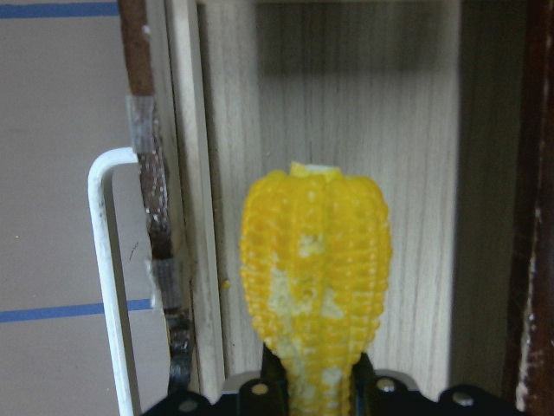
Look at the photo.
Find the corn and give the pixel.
(316, 268)

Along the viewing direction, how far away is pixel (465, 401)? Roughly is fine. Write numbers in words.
four inches

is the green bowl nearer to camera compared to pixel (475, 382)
not in this picture

